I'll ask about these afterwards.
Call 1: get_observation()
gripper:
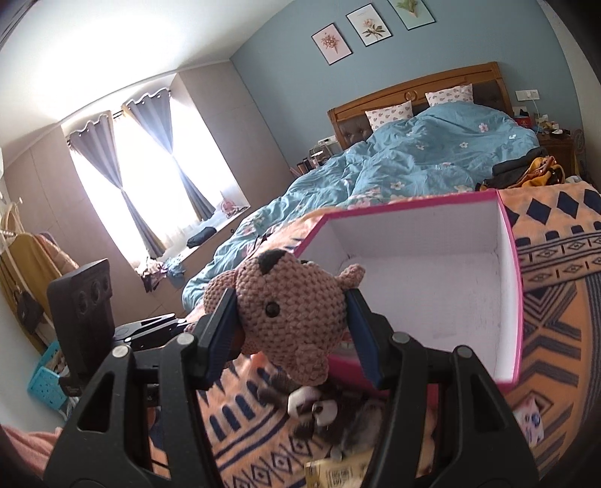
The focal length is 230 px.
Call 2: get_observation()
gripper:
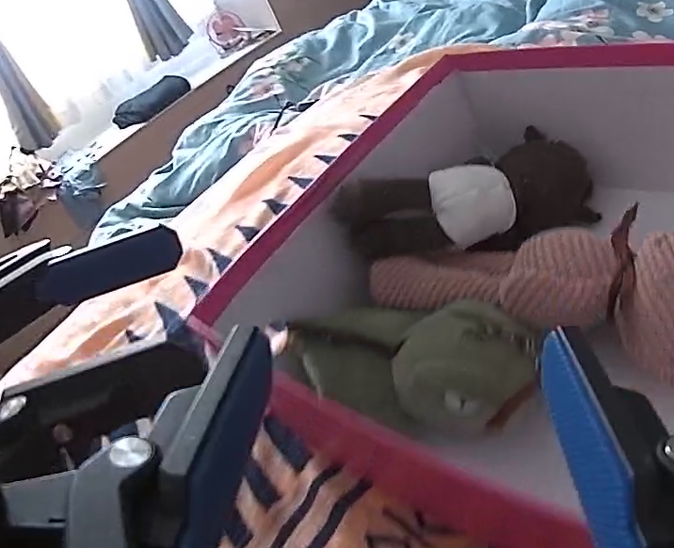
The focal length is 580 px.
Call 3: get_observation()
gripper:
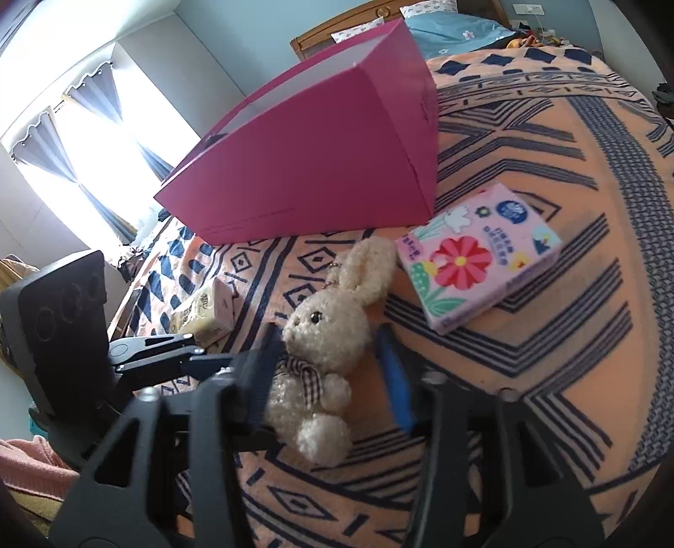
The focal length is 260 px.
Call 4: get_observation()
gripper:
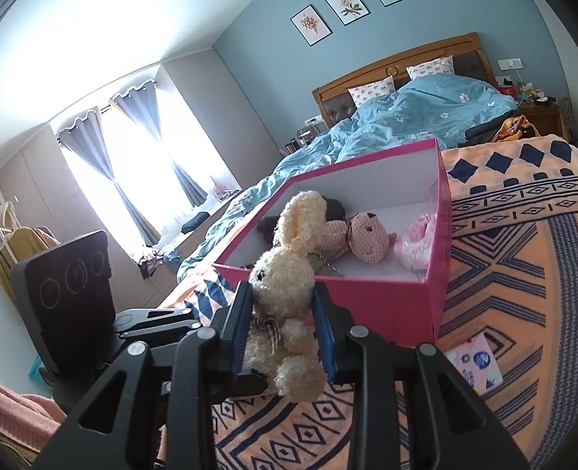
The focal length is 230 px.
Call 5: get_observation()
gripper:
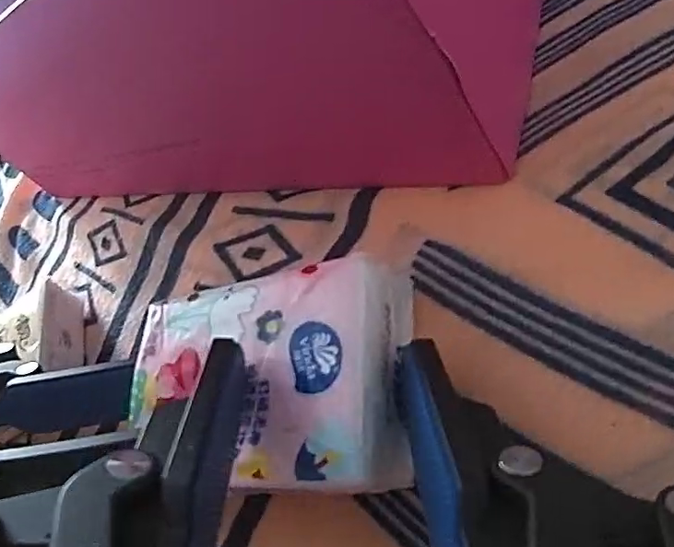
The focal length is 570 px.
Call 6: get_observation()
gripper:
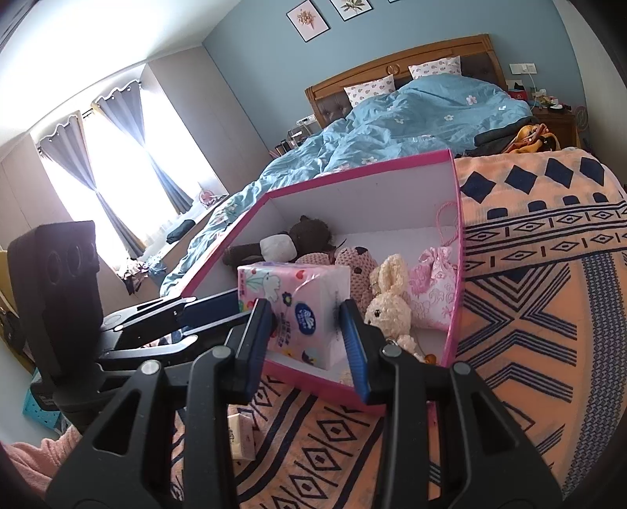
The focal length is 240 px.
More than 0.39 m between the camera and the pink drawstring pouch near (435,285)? Nope
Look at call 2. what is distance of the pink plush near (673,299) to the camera ~0.21 m
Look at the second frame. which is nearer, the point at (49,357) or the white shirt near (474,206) The white shirt near (474,206)
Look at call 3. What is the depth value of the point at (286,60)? ~1.88 m
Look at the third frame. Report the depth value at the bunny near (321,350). ~0.11 m
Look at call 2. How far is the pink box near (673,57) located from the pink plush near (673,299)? ~0.13 m
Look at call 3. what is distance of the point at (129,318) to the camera ~0.36 m
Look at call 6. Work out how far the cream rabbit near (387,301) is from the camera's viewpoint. ~0.18 m
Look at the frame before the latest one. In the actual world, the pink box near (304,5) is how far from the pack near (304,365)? ~0.08 m
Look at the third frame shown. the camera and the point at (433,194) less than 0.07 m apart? Nope
